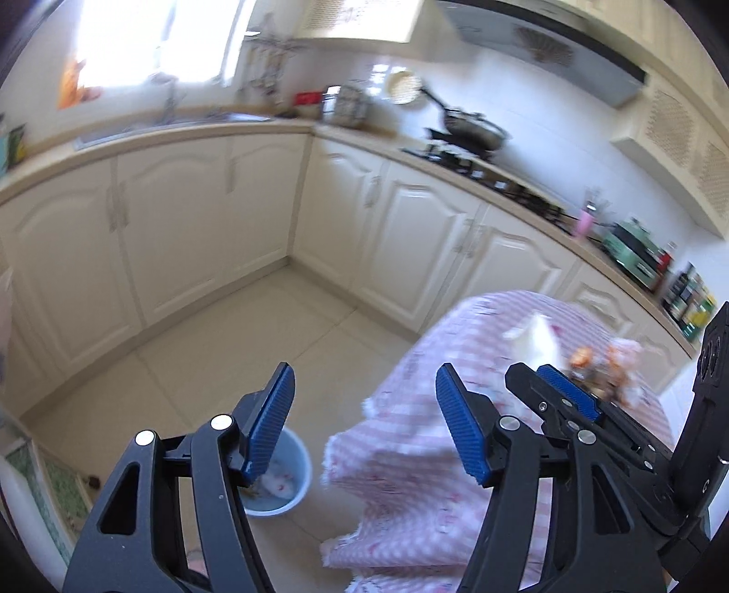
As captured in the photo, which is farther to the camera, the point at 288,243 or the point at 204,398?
the point at 288,243

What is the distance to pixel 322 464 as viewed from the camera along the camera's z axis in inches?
30.39

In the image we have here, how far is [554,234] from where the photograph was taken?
2.558 feet

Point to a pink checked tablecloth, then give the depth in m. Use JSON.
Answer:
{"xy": [410, 478], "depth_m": 0.294}

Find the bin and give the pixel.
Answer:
(296, 470)

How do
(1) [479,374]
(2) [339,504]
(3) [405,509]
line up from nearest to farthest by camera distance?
(1) [479,374], (3) [405,509], (2) [339,504]

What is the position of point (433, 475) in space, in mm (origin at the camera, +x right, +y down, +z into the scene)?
(77, 199, 263)

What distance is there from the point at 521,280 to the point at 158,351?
140.9 centimetres

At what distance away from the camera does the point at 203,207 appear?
2.800 feet

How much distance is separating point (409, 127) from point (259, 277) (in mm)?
1171

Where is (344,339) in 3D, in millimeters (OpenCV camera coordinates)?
(-89, 185, 1234)

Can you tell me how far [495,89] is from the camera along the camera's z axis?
1048 mm

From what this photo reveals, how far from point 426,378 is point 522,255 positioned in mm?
788

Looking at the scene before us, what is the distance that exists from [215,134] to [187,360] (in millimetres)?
817

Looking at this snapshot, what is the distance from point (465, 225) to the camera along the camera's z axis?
3.109 feet

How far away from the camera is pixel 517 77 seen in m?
0.953

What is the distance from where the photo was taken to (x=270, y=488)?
0.624 m

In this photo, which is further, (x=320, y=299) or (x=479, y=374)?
(x=320, y=299)

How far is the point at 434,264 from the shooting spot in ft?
3.556
